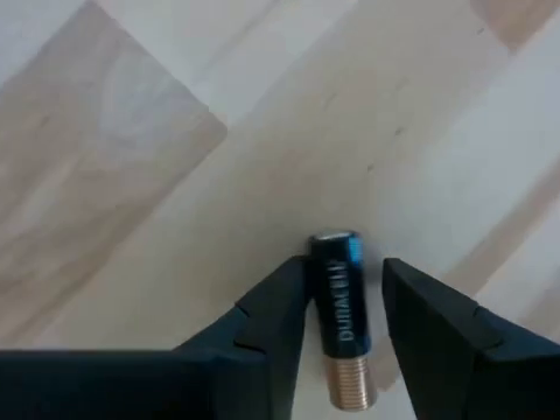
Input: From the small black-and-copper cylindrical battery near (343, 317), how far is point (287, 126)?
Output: Somewhere around 4.5cm.
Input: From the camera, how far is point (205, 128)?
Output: About 8.2cm.
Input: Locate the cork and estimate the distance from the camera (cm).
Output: I don't see the cork anywhere in the frame.
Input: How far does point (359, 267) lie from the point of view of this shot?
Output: Close to 8.6cm.
